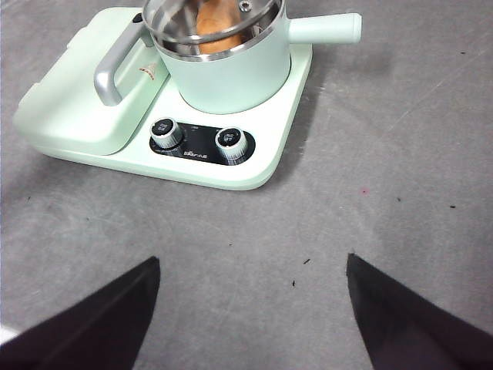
Prompt: Say whether the potato seen at 219,21 is less than 600 mm from the pincer tips. Reply YES or NO.
Response: YES

